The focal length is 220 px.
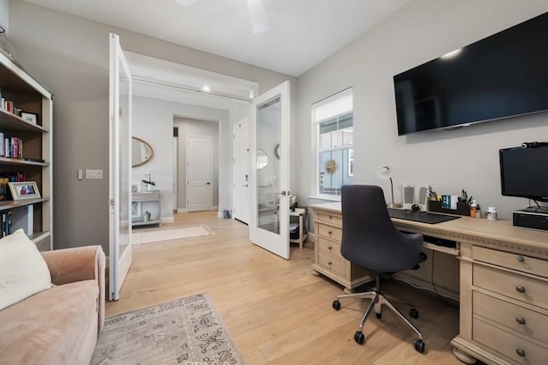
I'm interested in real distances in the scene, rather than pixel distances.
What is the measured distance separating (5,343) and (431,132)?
3.01m

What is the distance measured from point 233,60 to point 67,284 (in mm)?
3300

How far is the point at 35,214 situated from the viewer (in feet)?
7.08

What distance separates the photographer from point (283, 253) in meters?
2.87

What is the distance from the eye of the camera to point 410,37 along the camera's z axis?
7.39 feet

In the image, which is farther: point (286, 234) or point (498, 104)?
point (286, 234)

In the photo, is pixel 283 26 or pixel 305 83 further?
pixel 305 83

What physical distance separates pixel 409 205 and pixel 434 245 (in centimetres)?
70

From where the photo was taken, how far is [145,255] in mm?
2913

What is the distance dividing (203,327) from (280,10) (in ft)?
9.99

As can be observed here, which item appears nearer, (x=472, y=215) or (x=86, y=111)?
(x=472, y=215)

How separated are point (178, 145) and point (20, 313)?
574cm

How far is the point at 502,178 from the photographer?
1522 millimetres

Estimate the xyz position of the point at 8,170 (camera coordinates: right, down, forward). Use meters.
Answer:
(-2.51, -0.11, 2.03)

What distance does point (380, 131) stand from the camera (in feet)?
8.32

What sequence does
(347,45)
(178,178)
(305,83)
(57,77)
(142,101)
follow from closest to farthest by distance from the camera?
(57,77), (347,45), (305,83), (142,101), (178,178)

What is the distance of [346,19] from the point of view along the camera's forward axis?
8.20 ft

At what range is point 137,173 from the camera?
195 inches

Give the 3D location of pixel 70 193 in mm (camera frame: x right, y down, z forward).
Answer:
(-2322, 123, 2454)

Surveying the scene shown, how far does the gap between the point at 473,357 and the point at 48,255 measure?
8.63ft

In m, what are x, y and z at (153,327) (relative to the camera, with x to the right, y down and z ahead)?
(-0.86, 1.04, 1.55)

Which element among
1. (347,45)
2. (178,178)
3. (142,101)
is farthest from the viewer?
(178,178)

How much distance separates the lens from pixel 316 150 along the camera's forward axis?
359 centimetres
